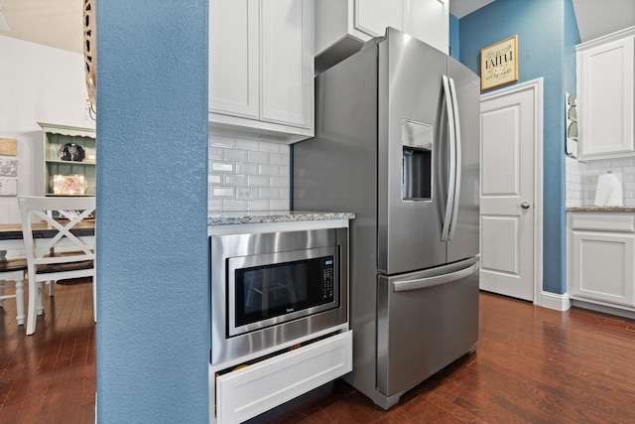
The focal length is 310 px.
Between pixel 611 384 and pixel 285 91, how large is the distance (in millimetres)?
2431

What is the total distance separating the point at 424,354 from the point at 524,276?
2113mm

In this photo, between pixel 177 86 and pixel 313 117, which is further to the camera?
pixel 313 117

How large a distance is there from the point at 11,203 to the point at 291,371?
16.4 feet

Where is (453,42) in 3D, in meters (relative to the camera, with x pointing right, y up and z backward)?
(1.59, 1.98, -3.57)

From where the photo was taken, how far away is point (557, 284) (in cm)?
287

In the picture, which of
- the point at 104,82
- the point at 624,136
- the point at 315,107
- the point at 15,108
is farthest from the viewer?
the point at 15,108

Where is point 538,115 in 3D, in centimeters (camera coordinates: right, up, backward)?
(213, 93, -296)

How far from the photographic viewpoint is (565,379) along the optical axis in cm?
172

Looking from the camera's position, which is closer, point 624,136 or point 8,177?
point 624,136

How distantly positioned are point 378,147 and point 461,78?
80 centimetres

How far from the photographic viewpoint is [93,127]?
4543 mm

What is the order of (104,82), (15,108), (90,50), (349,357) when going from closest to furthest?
(104,82), (90,50), (349,357), (15,108)

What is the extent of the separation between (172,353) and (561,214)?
133 inches

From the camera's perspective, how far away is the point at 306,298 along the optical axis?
152cm

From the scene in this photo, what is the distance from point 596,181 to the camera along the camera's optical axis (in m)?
3.21

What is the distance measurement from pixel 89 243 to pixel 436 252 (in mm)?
3692

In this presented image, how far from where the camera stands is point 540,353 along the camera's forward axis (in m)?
2.04

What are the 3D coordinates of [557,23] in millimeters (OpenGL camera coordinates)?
(2219, 1746, -2836)

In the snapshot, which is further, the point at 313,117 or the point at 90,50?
the point at 313,117

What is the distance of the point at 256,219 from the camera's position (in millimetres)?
1298

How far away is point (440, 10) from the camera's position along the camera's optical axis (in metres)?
2.17

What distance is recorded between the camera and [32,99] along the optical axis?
4.21m
